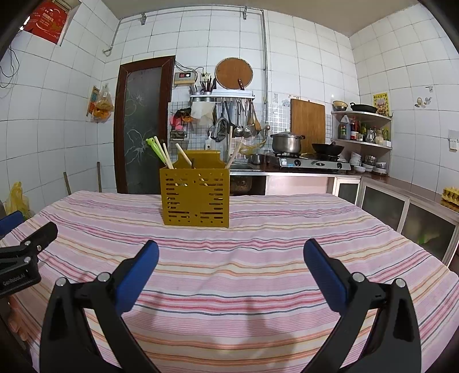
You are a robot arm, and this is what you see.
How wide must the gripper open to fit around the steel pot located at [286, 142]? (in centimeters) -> I'd estimate 24.1 centimeters.
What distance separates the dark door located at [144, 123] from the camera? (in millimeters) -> Somewhere near 1559 millimeters.
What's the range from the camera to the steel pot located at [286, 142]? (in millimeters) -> Depth: 1303 millimeters.
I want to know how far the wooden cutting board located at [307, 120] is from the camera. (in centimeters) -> Close to 165.0 centimeters.
